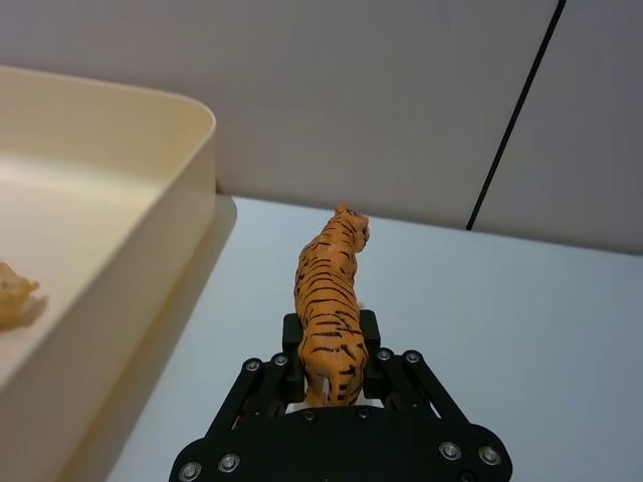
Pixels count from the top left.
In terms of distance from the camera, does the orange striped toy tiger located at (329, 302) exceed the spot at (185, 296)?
No
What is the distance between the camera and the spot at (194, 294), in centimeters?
25.0
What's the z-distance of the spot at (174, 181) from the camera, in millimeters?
200
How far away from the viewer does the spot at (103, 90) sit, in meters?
0.275
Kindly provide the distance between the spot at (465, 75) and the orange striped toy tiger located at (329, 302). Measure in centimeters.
18.3
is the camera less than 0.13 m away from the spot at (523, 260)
No
